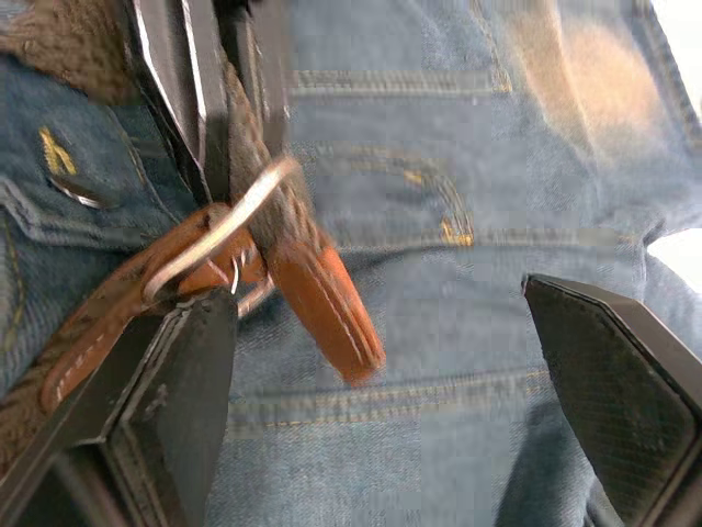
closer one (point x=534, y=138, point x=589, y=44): point x=534, y=138
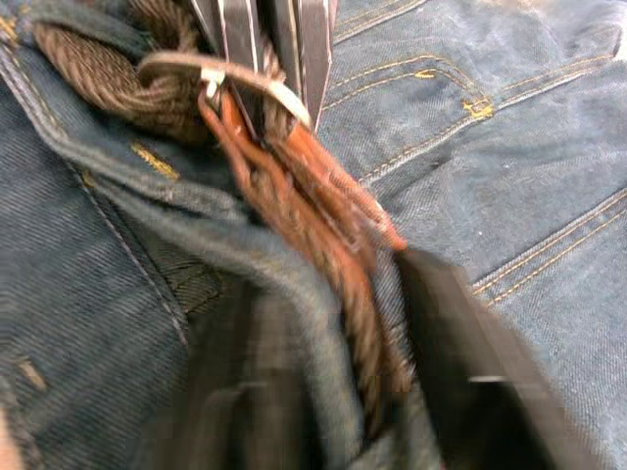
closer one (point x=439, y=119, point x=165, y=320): point x=165, y=320
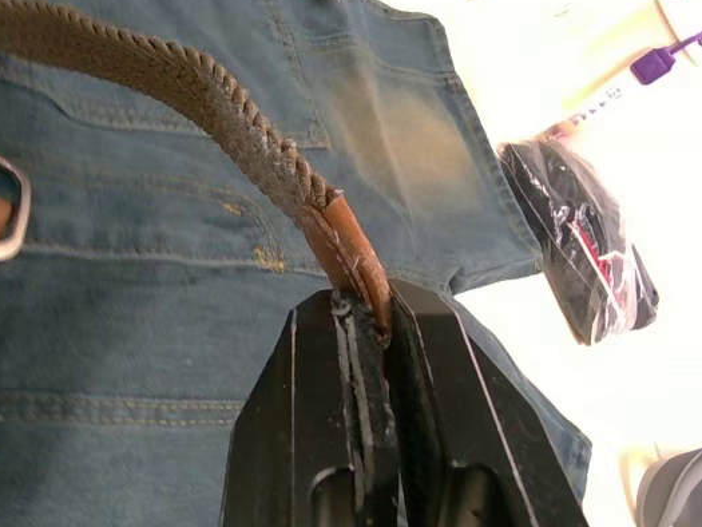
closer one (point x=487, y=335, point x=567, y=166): point x=487, y=335
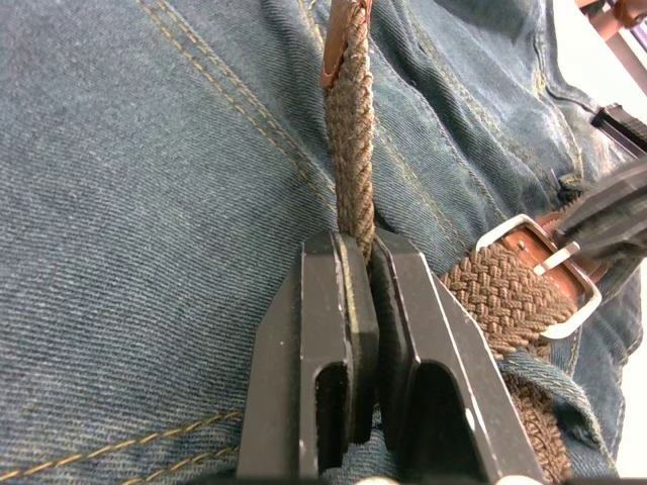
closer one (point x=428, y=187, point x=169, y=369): point x=169, y=369
